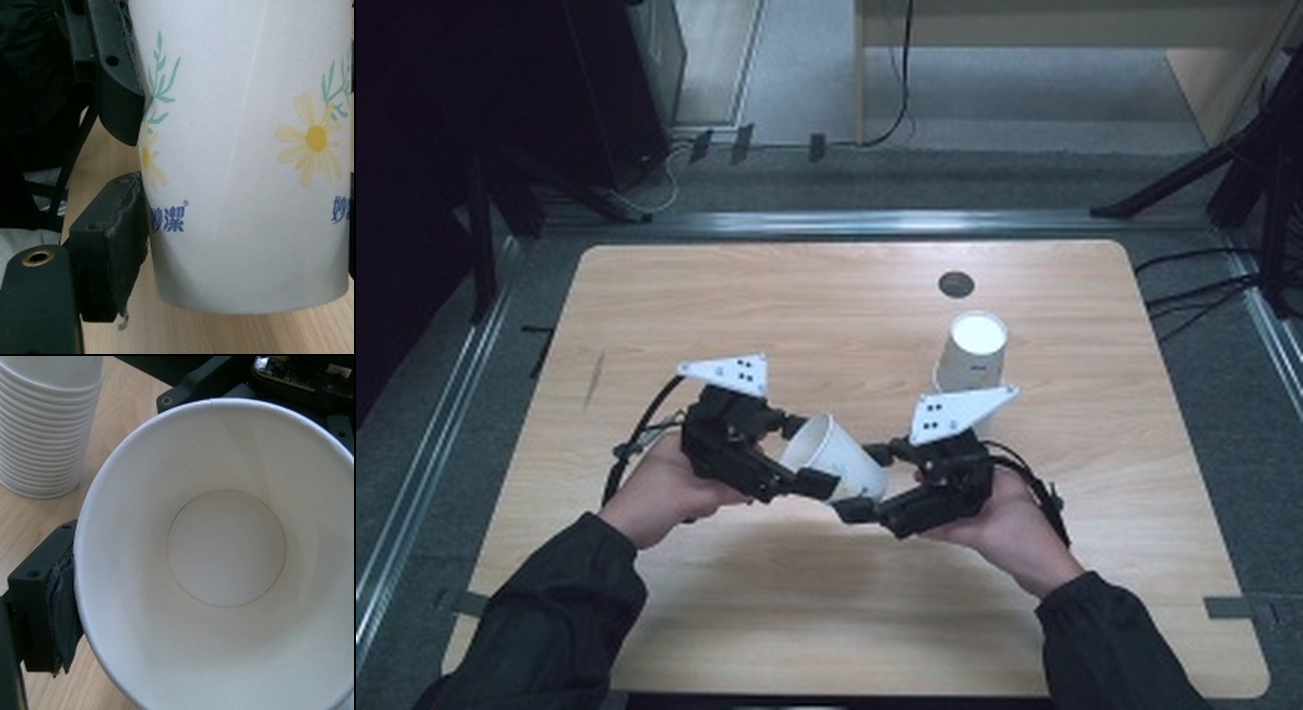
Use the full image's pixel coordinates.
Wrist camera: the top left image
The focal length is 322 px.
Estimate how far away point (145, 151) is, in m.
0.08
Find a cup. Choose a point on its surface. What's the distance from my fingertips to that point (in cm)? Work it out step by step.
Where the fingertips would meet: pixel (238, 195), depth: about 11.2 cm
Cup: pixel (248, 148), depth: about 7.0 cm
Ahead = object depth - fingertip depth = 7.0 - 11.2 = -4.2 cm
Right of the fingertips: about -0.1 cm
Down from the fingertips: about -1.3 cm
Total distance = sqrt(ahead^2 + right^2 + down^2) = sqrt((-4.2)^2 + (-0.1)^2 + (-1.3)^2) = 4.4 cm
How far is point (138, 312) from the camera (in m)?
0.22
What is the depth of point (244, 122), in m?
0.07
